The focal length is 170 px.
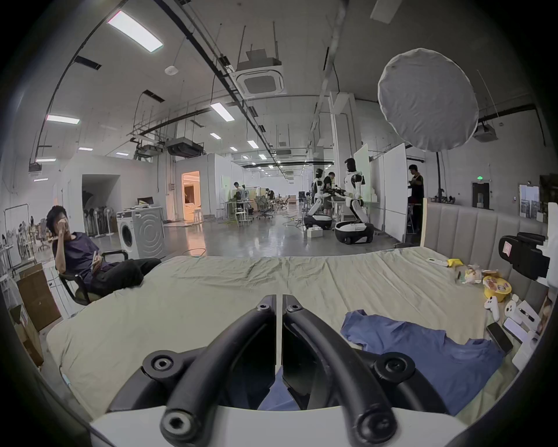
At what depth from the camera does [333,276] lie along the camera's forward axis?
0.764m

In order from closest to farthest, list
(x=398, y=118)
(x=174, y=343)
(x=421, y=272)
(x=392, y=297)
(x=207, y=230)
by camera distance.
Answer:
1. (x=174, y=343)
2. (x=392, y=297)
3. (x=421, y=272)
4. (x=398, y=118)
5. (x=207, y=230)

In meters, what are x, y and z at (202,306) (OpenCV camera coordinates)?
(-0.296, 0.318, 0.548)

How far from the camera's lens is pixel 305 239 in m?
3.433

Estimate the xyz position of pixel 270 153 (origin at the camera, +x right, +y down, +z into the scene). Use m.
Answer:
(-0.385, -3.210, 7.064)

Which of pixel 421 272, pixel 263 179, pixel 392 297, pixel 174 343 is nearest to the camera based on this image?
pixel 174 343

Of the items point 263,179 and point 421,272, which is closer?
point 421,272

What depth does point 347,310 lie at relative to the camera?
0.502 meters

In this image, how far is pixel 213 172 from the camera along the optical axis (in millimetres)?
6518

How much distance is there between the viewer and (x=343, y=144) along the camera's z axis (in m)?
5.367

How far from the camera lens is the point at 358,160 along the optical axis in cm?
398.5

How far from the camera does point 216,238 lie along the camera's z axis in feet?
13.048

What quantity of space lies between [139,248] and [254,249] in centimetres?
196.6

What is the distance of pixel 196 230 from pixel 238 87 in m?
4.199

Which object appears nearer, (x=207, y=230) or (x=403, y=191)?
(x=403, y=191)

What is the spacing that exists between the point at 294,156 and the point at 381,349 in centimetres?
781.6

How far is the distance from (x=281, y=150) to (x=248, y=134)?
1716mm

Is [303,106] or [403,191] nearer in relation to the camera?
[403,191]

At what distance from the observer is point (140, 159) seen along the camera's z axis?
205.54 inches

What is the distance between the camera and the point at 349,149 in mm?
5370

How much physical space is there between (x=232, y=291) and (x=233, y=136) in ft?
25.507

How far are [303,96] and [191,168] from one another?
5.557 m

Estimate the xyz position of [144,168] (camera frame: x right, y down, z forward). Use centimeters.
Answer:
(-586.6, -241.8, 539.3)
